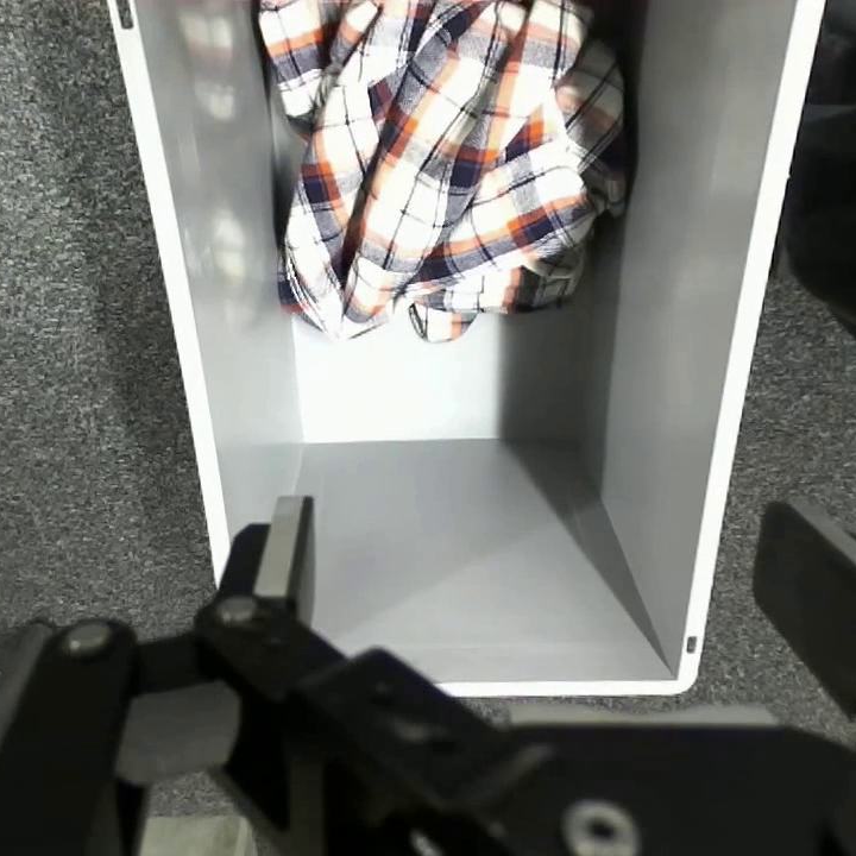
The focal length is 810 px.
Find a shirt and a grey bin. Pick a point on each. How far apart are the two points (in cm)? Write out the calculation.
Shirt: pixel (457, 93), depth ≈ 69.7 cm
Grey bin: pixel (509, 455), depth ≈ 102.4 cm
Gap across the image ≈ 33.8 cm
Depth gap = 102.4 - 69.7 = 32.7 cm
Total distance = √(gap across the image² + depth gap²) = √(33.8² + 32.7²) = 47.0 cm
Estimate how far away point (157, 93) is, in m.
0.48
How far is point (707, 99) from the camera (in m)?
0.57
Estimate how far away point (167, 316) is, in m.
1.32
